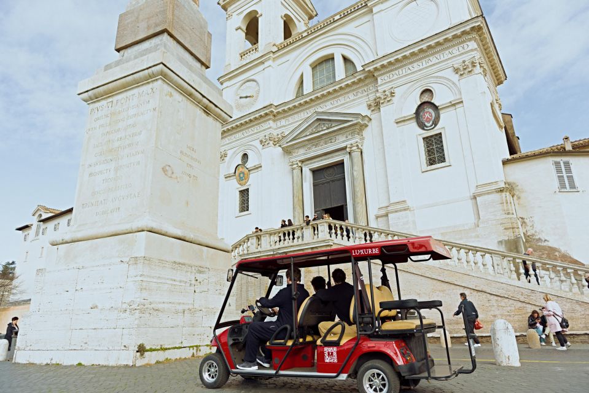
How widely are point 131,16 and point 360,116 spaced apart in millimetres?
12880

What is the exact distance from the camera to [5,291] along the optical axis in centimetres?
3350

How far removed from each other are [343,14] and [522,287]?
18303 millimetres

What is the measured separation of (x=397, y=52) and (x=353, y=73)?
8.35ft

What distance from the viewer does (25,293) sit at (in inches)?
1379

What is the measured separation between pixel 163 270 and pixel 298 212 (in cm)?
1455

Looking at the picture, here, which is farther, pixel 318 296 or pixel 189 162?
pixel 189 162

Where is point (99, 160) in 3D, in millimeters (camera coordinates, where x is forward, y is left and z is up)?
(8117, 3949, 727)

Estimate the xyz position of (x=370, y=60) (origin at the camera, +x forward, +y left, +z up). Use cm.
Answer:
(2144, -403, 727)

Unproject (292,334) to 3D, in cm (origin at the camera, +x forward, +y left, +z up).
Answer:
(497, 3, -171)

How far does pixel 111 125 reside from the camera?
8258mm

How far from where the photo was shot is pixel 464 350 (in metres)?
9.55

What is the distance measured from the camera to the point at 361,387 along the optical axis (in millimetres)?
4312

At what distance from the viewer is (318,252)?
4.93 m

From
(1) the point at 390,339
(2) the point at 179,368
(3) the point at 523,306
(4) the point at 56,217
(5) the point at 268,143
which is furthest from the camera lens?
(4) the point at 56,217

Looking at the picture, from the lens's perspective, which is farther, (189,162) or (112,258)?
(189,162)

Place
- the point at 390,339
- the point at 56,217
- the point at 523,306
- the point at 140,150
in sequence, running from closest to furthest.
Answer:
the point at 390,339 → the point at 140,150 → the point at 523,306 → the point at 56,217

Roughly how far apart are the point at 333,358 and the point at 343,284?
3.25 feet

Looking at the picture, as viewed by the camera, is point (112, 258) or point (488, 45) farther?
point (488, 45)

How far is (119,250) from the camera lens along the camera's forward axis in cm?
696

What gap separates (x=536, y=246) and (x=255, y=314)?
49.3 feet

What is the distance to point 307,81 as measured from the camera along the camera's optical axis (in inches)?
939

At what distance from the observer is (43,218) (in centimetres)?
3650
